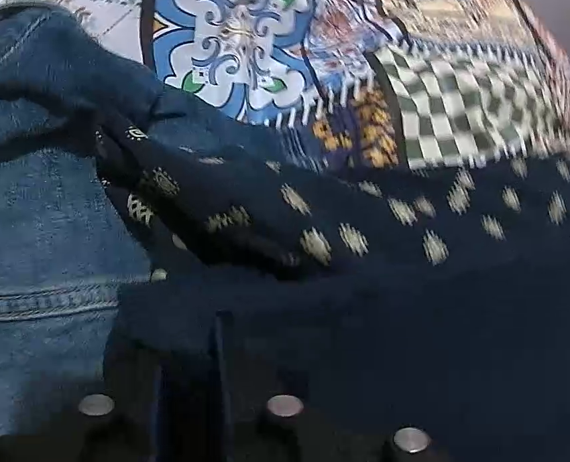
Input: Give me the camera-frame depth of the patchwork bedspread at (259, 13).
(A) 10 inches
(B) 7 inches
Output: A
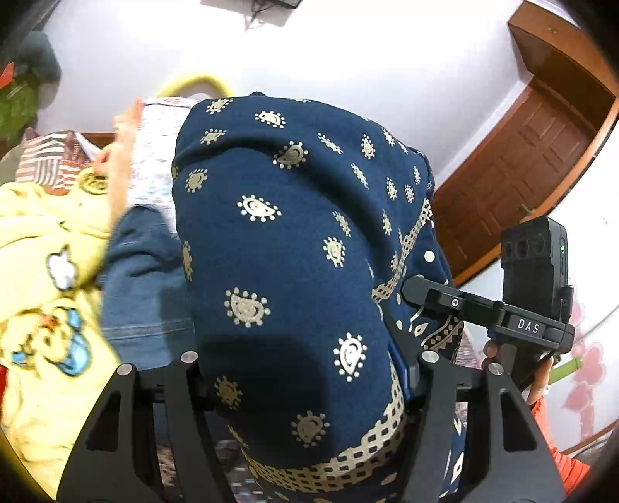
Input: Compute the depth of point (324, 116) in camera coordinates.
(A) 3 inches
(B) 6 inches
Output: A
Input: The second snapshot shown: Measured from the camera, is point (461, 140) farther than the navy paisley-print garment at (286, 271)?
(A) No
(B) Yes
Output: B
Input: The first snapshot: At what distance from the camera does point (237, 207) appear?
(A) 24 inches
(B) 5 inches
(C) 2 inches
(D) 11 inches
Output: B
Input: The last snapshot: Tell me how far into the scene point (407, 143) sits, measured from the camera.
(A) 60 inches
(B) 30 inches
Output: A
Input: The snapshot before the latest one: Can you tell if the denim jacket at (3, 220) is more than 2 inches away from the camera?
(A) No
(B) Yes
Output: B
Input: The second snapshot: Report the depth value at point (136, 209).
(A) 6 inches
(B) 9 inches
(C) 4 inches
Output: B
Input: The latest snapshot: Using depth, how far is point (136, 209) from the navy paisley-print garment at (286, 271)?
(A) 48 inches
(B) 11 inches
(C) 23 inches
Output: B
